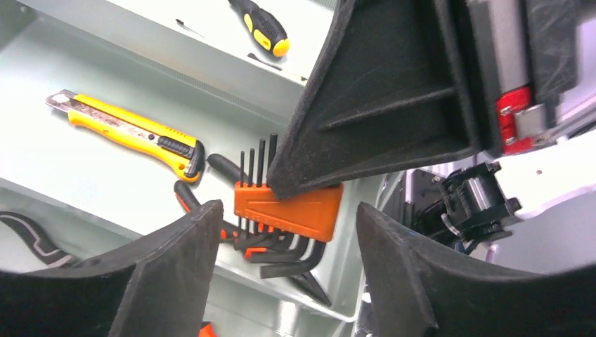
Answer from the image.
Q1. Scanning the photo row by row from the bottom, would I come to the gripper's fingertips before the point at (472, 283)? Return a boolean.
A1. False

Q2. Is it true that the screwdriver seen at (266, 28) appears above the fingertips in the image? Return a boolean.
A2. True

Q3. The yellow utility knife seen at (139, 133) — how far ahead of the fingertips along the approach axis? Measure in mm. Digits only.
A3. 112

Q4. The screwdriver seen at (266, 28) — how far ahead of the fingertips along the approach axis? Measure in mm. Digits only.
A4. 179

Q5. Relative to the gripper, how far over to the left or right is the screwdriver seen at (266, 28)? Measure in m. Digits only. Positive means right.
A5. -0.021

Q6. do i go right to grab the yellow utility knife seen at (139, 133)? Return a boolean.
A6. False

